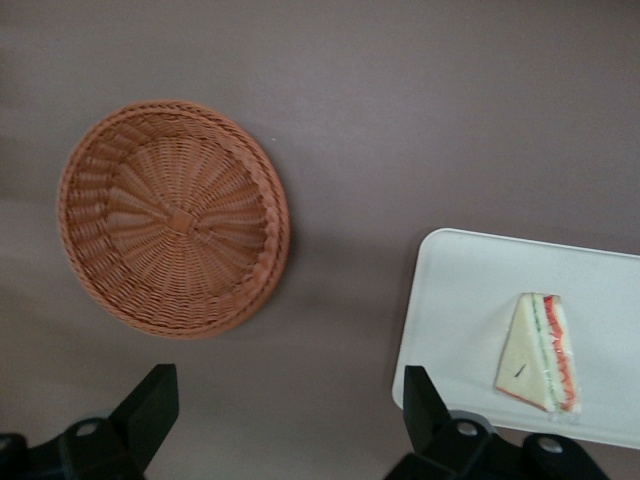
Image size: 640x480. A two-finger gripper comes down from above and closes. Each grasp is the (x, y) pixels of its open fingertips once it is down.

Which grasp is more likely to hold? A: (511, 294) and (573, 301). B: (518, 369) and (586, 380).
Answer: B

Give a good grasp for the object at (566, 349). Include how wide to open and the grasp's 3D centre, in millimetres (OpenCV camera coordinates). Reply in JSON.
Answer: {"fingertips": [[513, 405], [583, 384]], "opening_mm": 84, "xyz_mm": [269, 179, 460]}

